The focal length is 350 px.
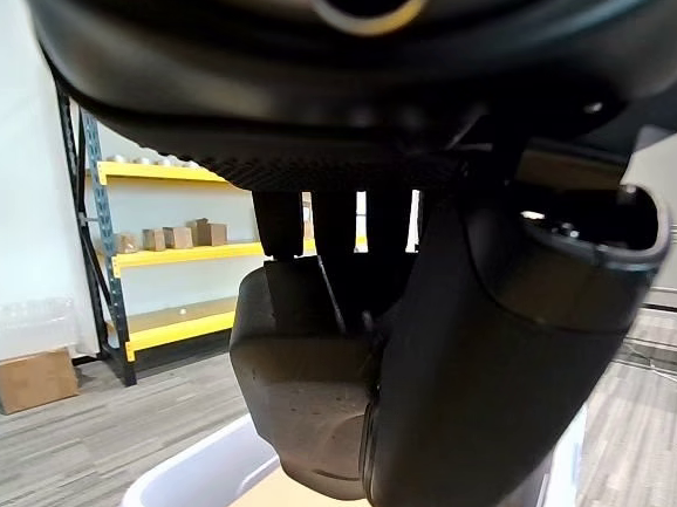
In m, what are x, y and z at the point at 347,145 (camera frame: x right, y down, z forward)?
(0.002, -0.019, 0.066)

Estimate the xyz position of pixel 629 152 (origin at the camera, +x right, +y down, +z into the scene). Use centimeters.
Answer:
(4.8, -1.6, 5.6)

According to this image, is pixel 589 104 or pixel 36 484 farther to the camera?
pixel 36 484

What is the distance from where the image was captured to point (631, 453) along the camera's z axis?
0.991m

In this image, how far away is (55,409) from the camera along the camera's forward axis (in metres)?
1.369

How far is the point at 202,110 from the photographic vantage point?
0.062 m

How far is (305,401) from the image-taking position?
10.5 centimetres

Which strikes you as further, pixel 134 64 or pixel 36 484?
pixel 36 484

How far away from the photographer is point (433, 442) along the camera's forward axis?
0.073 metres

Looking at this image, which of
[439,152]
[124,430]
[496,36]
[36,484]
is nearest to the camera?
[496,36]

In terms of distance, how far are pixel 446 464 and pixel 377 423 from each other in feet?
0.071

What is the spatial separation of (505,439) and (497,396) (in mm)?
12

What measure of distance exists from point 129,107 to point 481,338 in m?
0.072

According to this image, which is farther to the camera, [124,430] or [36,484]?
[124,430]

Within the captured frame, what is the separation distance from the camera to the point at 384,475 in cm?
8.9

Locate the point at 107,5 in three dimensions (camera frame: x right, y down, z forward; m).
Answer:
(-0.030, -0.033, 0.050)

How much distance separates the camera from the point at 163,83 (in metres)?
0.058

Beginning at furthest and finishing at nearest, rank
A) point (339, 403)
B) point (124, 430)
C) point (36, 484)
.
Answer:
point (124, 430) > point (36, 484) > point (339, 403)

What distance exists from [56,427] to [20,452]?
117mm

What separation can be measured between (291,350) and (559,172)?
0.254 ft

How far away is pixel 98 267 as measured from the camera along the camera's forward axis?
1.872m

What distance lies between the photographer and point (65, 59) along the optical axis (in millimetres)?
59

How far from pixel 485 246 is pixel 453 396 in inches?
1.16
